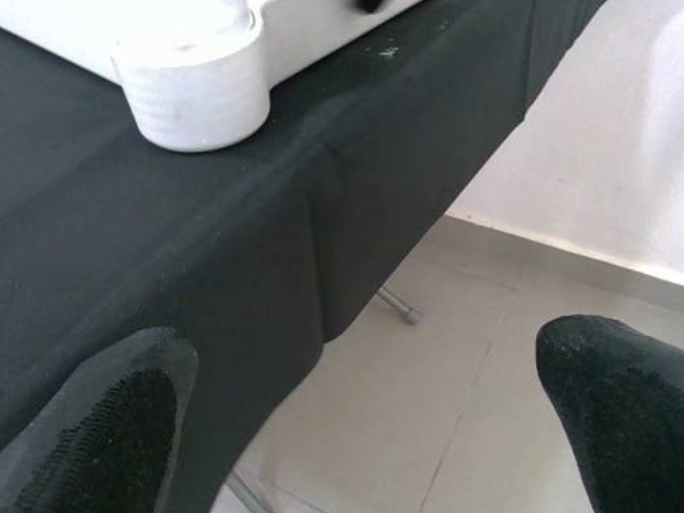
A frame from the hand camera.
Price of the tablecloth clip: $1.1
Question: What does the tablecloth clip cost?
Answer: The tablecloth clip costs $1.1.

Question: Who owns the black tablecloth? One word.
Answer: Unknown

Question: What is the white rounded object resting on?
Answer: A black cloth

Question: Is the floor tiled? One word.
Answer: Yes

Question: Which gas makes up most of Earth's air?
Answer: Nitrogen

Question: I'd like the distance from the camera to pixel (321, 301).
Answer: I'd say 26.7cm.

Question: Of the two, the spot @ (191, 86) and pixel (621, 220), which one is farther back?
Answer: pixel (621, 220)

